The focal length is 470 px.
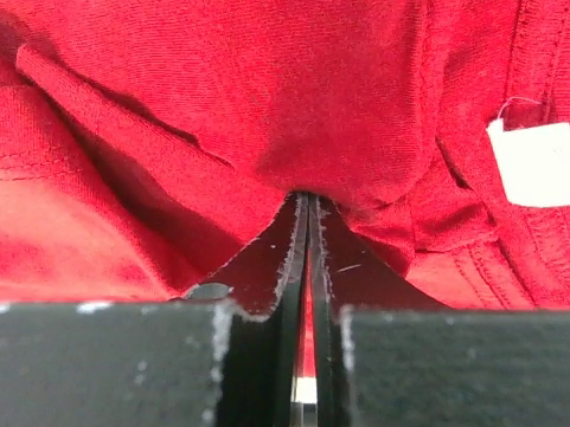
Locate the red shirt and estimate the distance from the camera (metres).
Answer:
[315,85], 0.122 metres

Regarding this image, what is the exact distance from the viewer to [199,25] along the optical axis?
11.6cm

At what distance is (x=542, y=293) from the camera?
149 millimetres

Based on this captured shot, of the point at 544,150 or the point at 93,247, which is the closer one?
the point at 544,150

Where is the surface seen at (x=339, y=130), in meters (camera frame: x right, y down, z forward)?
(0.015, -0.023, 0.130)

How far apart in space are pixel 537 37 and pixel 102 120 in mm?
119

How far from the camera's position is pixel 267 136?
0.13 meters

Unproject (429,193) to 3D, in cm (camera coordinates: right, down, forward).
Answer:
(4.3, -0.6, 13.7)

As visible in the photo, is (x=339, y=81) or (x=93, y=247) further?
(x=93, y=247)

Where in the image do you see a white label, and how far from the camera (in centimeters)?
(537, 161), 11.6 centimeters

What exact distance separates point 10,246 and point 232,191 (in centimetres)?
8.4

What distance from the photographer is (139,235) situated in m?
0.15

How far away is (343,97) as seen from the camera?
12.4 cm

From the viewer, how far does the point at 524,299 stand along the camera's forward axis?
0.494ft

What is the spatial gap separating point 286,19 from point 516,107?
6.2 cm

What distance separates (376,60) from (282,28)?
2.5cm

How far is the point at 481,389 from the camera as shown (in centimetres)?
3.0

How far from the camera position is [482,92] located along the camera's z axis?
0.376 feet
